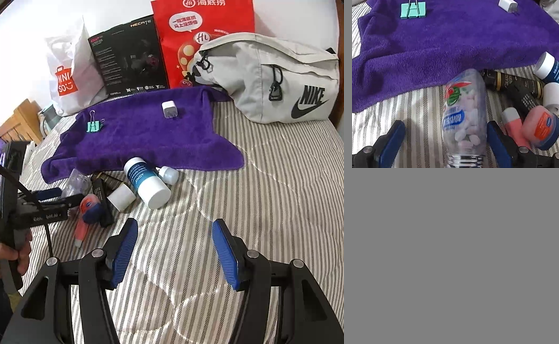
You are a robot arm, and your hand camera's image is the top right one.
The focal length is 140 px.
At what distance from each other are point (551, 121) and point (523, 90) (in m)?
0.044

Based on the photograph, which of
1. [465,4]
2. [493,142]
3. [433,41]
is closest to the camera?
[493,142]

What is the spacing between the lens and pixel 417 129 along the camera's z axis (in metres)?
0.116

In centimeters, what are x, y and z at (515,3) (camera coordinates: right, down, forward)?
(12.6, -16.4, 22.3)

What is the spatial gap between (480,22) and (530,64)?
10.4 centimetres

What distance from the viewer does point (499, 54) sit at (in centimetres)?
13.6

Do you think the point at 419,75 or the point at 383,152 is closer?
the point at 383,152

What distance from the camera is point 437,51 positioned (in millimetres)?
117

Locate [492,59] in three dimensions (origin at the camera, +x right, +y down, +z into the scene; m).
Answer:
(0.040, -0.026, 0.140)

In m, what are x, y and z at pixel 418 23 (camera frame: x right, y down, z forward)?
(-0.056, -0.094, 0.188)

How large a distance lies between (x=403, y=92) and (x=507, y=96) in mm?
110

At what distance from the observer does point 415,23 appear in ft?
0.615

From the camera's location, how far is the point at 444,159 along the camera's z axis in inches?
4.11

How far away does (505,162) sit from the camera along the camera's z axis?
0.070 metres

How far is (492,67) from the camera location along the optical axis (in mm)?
152

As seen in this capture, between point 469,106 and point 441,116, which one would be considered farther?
point 441,116

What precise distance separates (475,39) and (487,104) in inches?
3.68

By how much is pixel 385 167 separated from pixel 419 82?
0.087 meters

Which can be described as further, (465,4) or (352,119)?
(465,4)

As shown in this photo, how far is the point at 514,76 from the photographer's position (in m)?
0.148

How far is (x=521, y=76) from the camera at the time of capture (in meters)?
0.149

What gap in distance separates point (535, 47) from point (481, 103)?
108 millimetres

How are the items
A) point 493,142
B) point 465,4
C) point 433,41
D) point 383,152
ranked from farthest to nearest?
1. point 465,4
2. point 433,41
3. point 493,142
4. point 383,152
